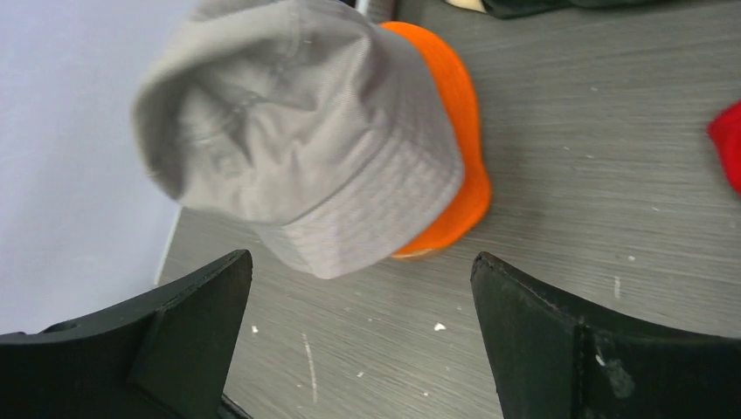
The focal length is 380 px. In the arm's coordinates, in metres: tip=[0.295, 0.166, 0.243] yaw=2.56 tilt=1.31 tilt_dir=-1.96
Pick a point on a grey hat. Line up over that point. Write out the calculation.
Grey hat: pixel (294, 130)
Going straight down, the gripper lands at: (519, 313)
Gap right in the image ≈ -0.050 m
Gap up in the image ≈ 0.083 m
Image right, in the arm's axes = (cos(yaw), sin(yaw)) = (cos(2.56), sin(2.56)) = (-0.836, 0.549)
Image up, in the arm's axes = (-sin(yaw), cos(yaw)) = (-0.549, -0.836)
Move = gap right × image right + gap up × image up = -0.050 × (-0.836, 0.549) + 0.083 × (-0.549, -0.836) = (-0.004, -0.097) m
Target = tip + move = (0.295, 0.166) + (-0.004, -0.097) = (0.291, 0.069) m
Distance to move = √((-0.004)² + (-0.097)²) = 0.097 m
Already lined up (within 0.02 m)? 0.097 ≥ 0.02, so no
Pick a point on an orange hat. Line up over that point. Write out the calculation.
Orange hat: pixel (467, 209)
Going straight down, the gripper lands at: (519, 313)
Gap right in the image ≈ -0.005 m
Gap up in the image ≈ 0.070 m
Image right, in the arm's axes = (cos(yaw), sin(yaw)) = (cos(2.56), sin(2.56)) = (-0.836, 0.549)
Image up, in the arm's axes = (-sin(yaw), cos(yaw)) = (-0.549, -0.836)
Move = gap right × image right + gap up × image up = -0.005 × (-0.836, 0.549) + 0.070 × (-0.549, -0.836) = (-0.034, -0.061) m
Target = tip + move = (0.295, 0.166) + (-0.034, -0.061) = (0.261, 0.105) m
Distance to move = √((-0.034)² + (-0.061)²) = 0.070 m
Already lined up (within 0.02 m)? 0.070 ≥ 0.02, so no
